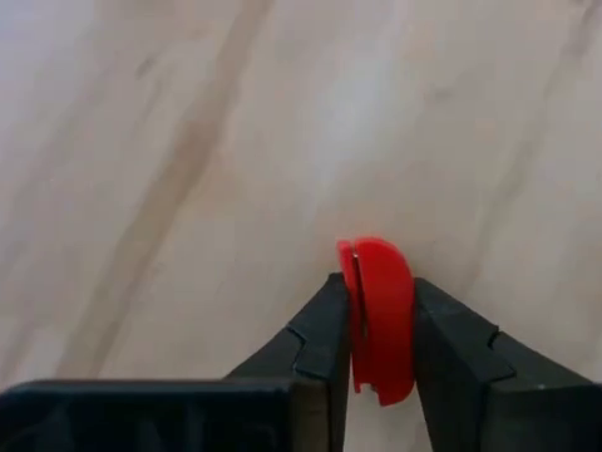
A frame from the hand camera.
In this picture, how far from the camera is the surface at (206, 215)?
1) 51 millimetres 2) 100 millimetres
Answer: 2)
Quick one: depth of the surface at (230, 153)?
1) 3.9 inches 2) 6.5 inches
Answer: 1)
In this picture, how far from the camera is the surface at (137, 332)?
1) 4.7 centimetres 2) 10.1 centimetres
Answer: 2)
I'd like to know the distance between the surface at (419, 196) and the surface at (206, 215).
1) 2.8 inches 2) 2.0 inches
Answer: 2)
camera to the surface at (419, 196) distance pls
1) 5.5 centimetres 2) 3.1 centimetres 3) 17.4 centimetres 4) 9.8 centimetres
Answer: 4)
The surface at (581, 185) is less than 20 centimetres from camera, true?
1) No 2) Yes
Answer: 2)
